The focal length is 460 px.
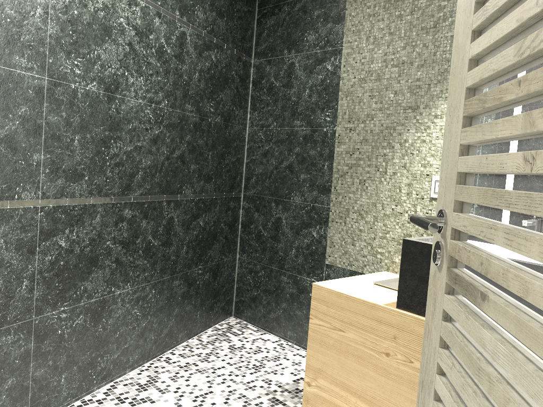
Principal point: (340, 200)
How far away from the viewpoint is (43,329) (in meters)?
2.19

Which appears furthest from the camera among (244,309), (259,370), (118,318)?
(244,309)

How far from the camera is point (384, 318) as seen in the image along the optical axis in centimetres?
213

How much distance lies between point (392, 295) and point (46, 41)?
1.98 metres

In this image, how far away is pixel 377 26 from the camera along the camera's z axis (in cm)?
300

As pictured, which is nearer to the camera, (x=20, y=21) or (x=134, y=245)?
(x=20, y=21)

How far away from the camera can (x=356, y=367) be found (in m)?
2.24

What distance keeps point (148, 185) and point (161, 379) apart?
1.16 metres

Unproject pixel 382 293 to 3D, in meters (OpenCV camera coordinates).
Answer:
(0.21, 0.48, 2.35)

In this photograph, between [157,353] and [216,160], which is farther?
[216,160]

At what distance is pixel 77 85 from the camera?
223cm

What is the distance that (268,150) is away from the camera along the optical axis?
3.73m

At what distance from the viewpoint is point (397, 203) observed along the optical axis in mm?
2874

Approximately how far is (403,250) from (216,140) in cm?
196

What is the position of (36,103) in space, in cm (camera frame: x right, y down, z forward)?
(-134, -42, 204)

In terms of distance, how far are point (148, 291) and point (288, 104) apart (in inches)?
66.1

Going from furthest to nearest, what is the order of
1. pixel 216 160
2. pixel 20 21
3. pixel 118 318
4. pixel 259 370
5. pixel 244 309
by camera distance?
1. pixel 244 309
2. pixel 216 160
3. pixel 259 370
4. pixel 118 318
5. pixel 20 21

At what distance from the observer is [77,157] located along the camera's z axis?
2.28m

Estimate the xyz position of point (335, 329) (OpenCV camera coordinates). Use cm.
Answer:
(-3, 65, 233)

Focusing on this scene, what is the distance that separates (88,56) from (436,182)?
1.93m

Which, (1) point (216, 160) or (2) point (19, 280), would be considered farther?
(1) point (216, 160)

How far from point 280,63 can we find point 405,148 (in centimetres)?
141

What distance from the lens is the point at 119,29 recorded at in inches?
96.6
